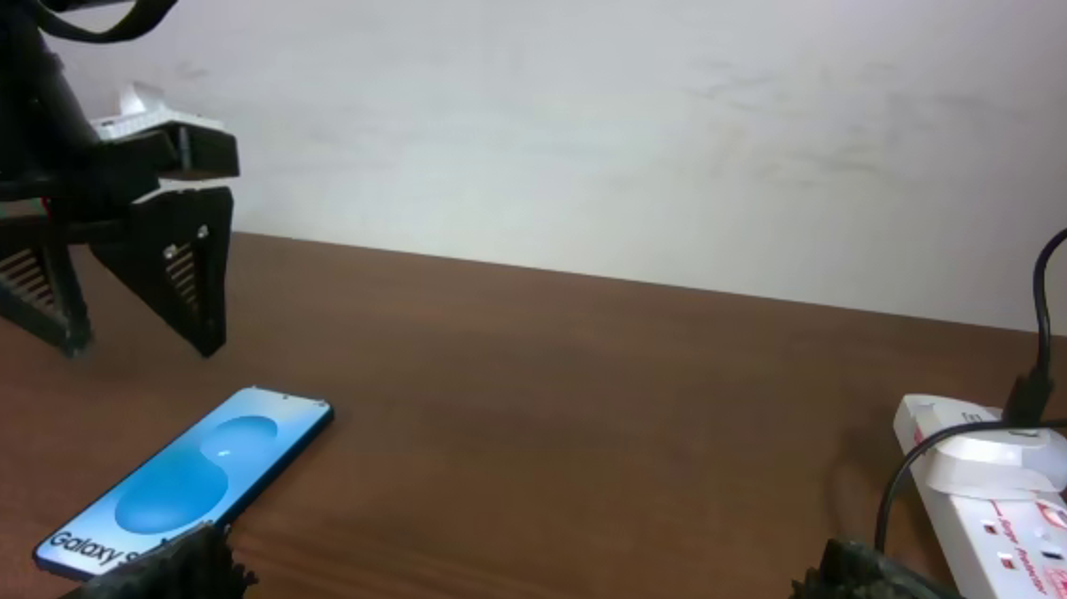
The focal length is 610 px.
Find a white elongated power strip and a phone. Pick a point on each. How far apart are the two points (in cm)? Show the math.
White elongated power strip: at (1030, 567), depth ≈ 28.0 cm
Phone: at (191, 488), depth ≈ 33.5 cm
Difference in the image plane ≈ 41.8 cm
Depth difference = 33.5 - 28.0 = 5.5 cm
Straight-line distance = √(difference in the image plane² + depth difference²) = √(41.8² + 5.5²) = 42.2 cm
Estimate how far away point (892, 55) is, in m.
0.480
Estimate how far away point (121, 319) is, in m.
0.525
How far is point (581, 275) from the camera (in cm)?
63.1
